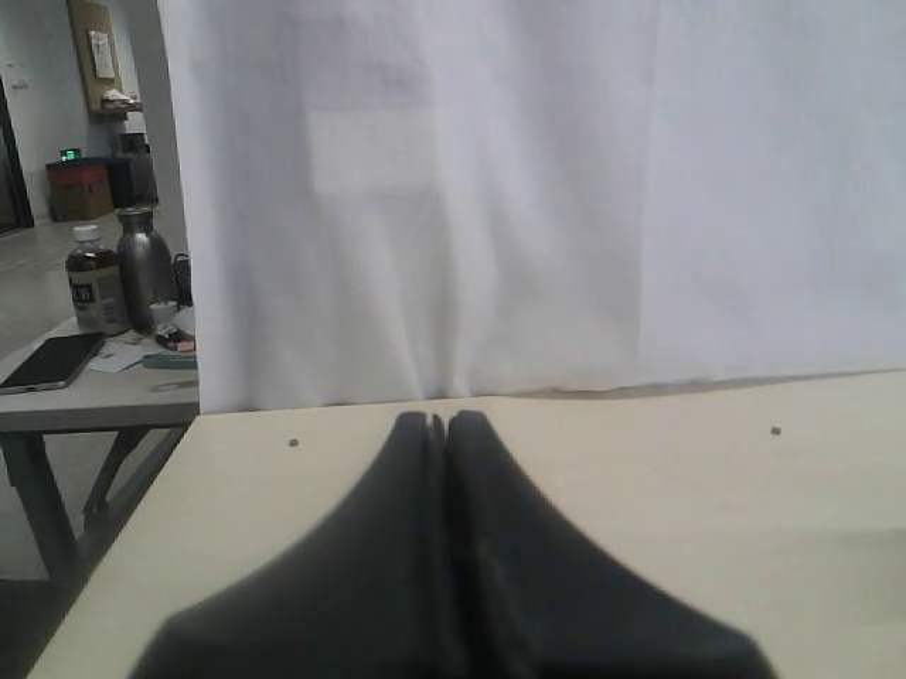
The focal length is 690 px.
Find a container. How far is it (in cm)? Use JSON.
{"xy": [92, 265], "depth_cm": 103.3}
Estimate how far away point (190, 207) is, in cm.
66.8
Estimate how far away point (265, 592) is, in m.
0.061
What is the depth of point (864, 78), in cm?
65.1
